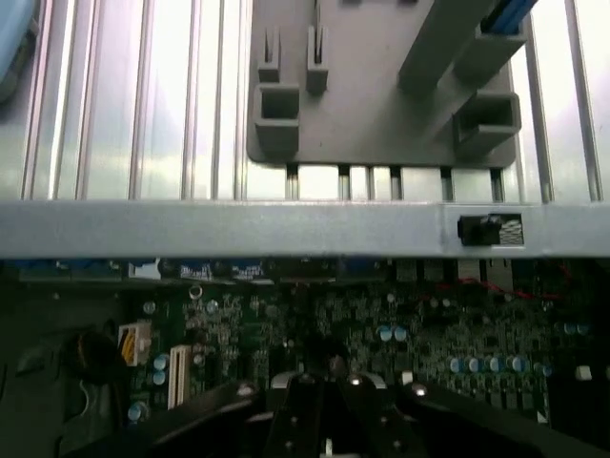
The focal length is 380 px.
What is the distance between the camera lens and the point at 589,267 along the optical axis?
0.26 m

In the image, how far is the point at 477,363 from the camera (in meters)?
0.24

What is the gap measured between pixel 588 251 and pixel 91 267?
16.9cm

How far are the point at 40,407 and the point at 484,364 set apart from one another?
253 millimetres

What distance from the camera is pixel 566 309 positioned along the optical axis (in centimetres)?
25.6

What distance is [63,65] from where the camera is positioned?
29.7 centimetres

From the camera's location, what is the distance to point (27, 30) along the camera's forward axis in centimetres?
29.0

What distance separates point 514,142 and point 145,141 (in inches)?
11.29

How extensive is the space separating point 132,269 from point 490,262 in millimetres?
200

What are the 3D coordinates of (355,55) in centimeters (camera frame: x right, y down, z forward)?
(4.1, -14.2, 29.9)

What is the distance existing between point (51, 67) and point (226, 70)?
13.9 cm

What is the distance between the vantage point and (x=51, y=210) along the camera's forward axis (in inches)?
4.15

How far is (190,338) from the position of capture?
246 mm

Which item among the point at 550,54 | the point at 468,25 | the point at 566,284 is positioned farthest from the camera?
the point at 550,54

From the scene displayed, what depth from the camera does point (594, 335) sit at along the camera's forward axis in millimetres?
253

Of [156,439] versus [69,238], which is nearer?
[156,439]

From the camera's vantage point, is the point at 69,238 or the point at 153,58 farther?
the point at 153,58

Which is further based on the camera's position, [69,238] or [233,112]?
[233,112]

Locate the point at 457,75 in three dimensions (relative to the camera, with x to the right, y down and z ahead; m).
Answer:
(0.123, -0.126, 0.299)

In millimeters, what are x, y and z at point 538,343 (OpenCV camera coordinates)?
(159, 75, 251)

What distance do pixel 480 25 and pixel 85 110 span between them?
303mm

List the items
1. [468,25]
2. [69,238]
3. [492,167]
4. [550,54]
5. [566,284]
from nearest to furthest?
[69,238], [468,25], [566,284], [492,167], [550,54]

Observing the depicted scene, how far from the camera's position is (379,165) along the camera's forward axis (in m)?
0.29
